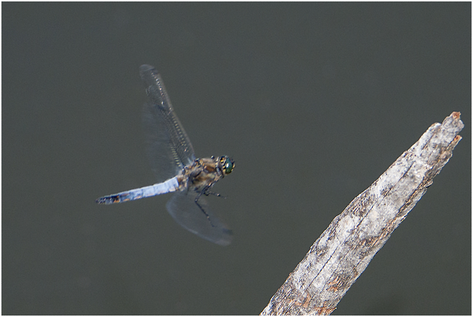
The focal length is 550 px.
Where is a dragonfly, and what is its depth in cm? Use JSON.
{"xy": [178, 167], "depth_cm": 18.4}
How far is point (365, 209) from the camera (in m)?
0.125
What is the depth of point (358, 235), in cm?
12.6
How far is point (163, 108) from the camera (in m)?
0.178
